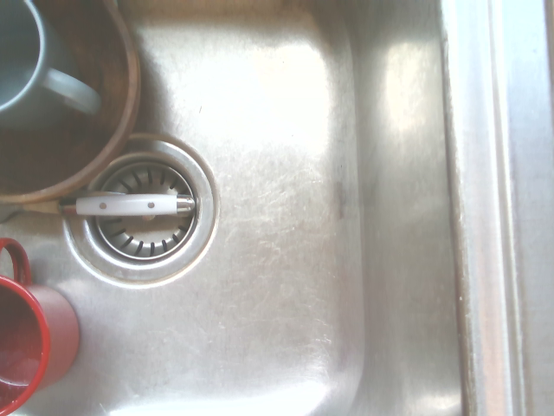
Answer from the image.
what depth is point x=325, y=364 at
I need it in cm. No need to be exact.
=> approx. 41 cm
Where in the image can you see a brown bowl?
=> x=112, y=96
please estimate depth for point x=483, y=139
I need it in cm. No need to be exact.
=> approx. 21 cm
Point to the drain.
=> x=147, y=238
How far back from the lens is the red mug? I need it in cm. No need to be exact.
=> approx. 39 cm
